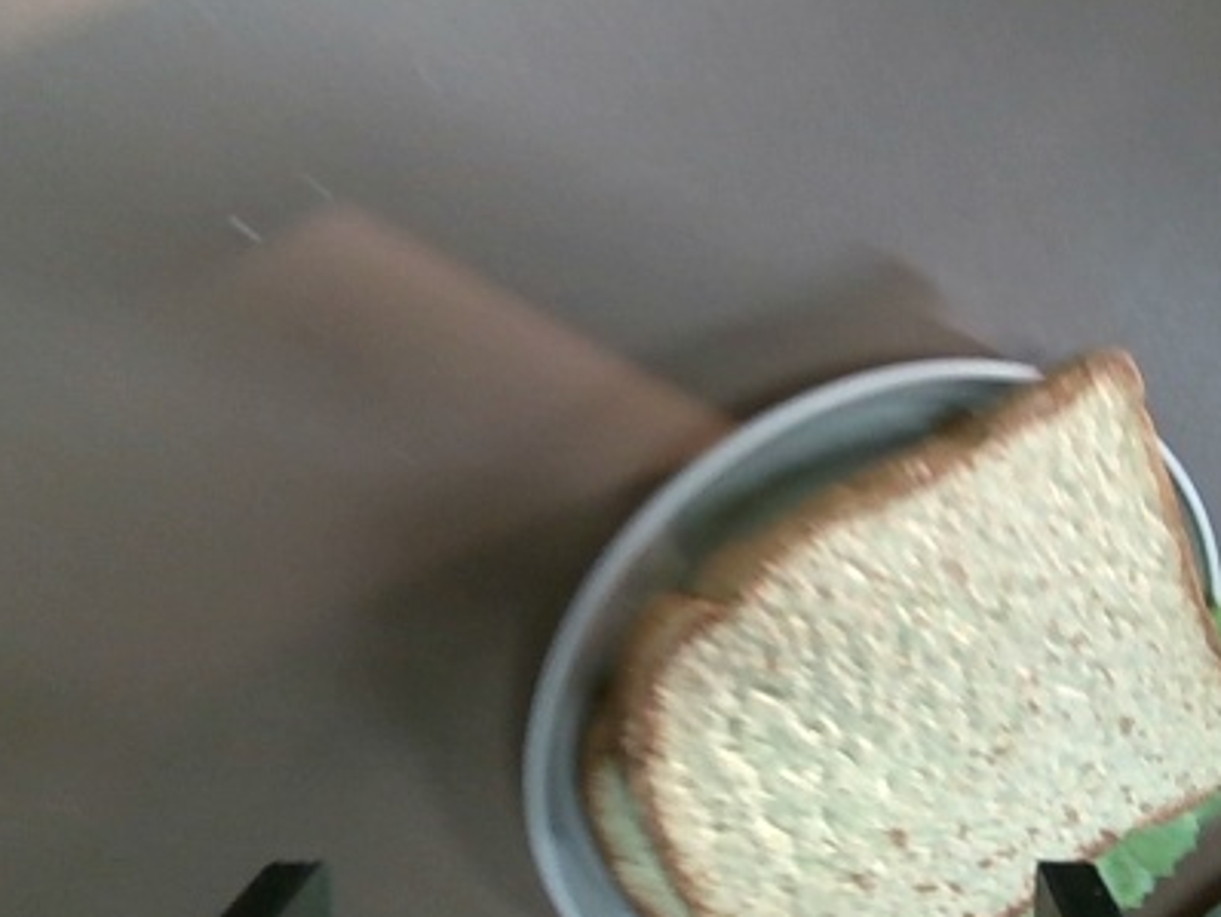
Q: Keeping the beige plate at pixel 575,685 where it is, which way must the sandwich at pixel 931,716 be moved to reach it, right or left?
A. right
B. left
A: B
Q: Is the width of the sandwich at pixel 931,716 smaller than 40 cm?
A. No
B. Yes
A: B
